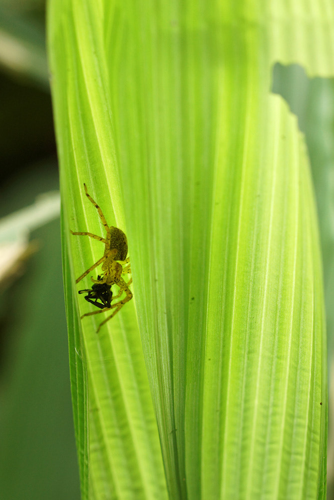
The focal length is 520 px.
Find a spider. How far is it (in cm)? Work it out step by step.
Position in the image: (107, 270)
Opposite edges: (84, 184), (98, 331)
Apparent span = √((98 - 84)² + (331 - 184)²) = 148 px
True span ≈ 3.1 cm
Depth = focal length × true span / apparent span = 520 × 3.1 / 148 = 10.9 cm
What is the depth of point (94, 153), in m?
0.091
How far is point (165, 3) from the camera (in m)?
0.094
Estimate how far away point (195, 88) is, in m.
0.097
